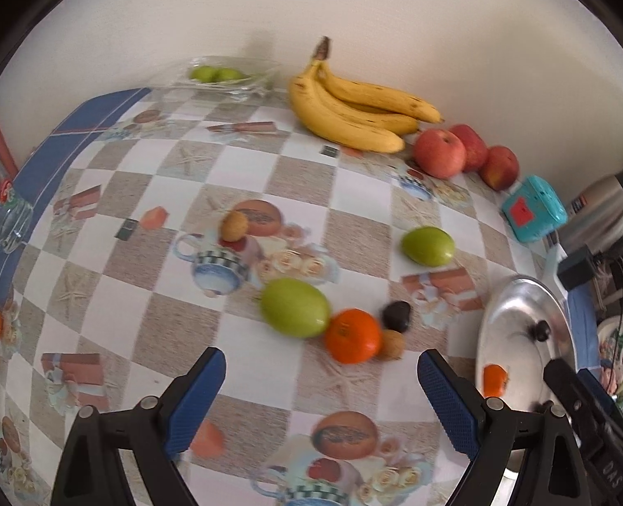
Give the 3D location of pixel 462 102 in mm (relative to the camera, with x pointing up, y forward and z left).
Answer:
(265, 319, -251)

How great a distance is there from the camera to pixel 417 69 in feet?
0.982

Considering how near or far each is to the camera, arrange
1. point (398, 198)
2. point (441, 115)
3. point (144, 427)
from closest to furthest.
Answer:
1. point (144, 427)
2. point (398, 198)
3. point (441, 115)

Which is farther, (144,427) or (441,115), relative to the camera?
(441,115)

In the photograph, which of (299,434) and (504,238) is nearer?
(299,434)

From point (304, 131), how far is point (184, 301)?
253 millimetres

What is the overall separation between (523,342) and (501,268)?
0.098 m

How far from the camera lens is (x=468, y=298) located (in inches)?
8.84

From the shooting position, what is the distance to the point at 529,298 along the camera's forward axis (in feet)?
0.734

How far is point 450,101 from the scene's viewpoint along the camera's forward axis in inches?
12.82

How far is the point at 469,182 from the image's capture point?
13.00 inches

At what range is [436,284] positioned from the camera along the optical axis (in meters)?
0.226

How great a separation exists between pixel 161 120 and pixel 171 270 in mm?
260

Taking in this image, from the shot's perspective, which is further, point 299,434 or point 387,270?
point 387,270

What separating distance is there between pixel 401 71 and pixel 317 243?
0.326m

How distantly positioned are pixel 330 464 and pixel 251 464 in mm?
57

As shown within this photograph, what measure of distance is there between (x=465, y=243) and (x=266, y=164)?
9.61 inches

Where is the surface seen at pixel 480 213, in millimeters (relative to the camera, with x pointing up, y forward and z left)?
(62, 296, -236)

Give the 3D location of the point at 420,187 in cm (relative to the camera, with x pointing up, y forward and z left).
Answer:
(8.4, 28.8, -13.4)

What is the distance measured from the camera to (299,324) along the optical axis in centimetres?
15.7

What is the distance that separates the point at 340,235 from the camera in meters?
0.233

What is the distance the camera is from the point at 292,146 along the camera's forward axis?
0.285 meters

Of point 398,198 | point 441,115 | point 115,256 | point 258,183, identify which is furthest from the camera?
point 441,115
